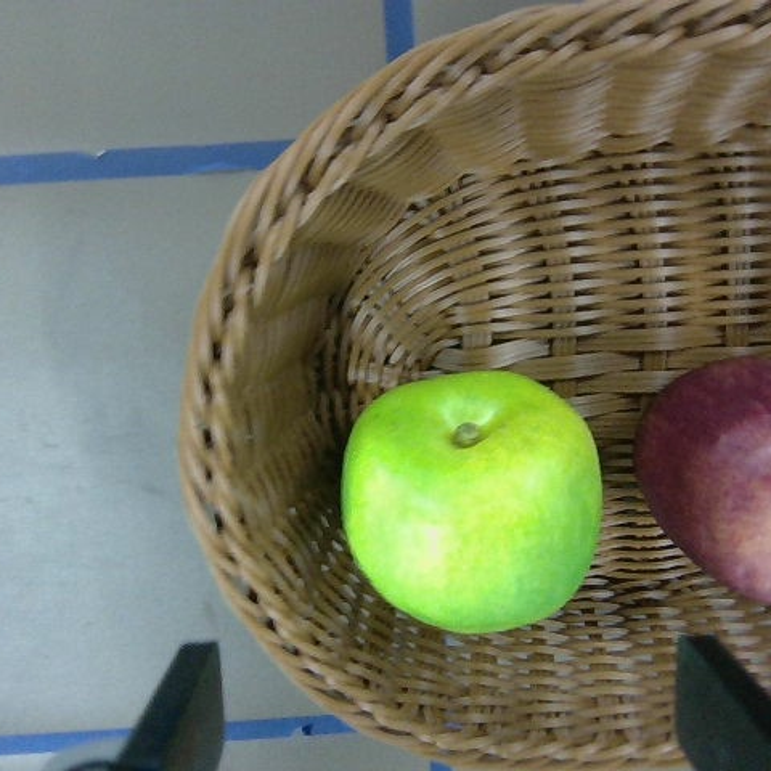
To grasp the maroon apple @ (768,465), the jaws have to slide right.
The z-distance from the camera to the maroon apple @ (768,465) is 22.1 cm.
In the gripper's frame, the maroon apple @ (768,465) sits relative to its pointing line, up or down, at 2.7 cm up.
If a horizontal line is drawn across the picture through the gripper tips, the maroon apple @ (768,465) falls above it.
